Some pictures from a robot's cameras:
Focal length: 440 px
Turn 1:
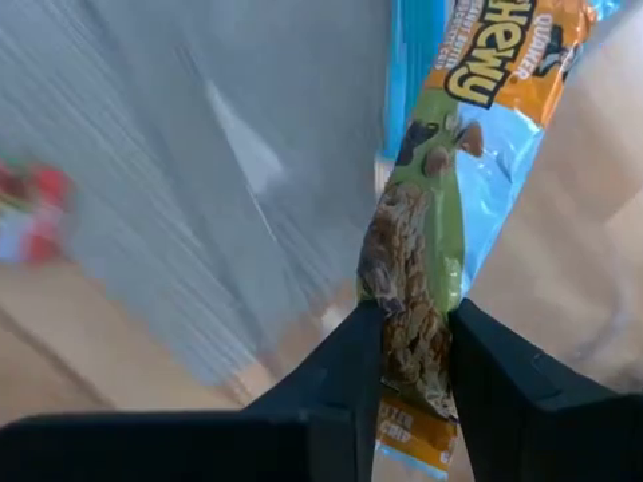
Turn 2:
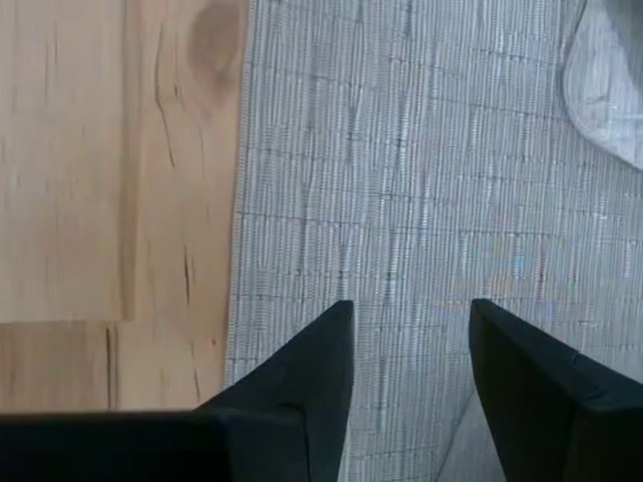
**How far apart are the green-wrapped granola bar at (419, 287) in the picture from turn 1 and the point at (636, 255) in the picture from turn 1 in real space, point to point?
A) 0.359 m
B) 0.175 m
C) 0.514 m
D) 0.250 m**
B

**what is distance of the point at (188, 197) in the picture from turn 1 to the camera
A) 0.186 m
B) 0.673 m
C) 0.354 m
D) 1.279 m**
A

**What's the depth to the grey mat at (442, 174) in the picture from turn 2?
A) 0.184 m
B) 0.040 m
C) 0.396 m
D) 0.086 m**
A

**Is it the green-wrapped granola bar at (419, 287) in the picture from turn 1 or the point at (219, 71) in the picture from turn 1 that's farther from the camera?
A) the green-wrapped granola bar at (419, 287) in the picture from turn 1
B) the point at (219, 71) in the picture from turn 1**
B

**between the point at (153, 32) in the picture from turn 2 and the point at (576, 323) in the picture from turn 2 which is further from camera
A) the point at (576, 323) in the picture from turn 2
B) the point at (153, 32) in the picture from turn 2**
A

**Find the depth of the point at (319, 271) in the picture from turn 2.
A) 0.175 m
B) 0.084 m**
A

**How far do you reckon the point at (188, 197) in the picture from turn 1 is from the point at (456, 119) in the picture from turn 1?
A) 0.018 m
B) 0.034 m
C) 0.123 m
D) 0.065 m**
C

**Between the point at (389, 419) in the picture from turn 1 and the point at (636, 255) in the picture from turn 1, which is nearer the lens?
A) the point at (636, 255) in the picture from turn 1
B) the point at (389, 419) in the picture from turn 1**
B

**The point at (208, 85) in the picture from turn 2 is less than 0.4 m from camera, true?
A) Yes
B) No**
A

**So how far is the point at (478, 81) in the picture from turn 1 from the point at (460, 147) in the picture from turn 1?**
0.019 m

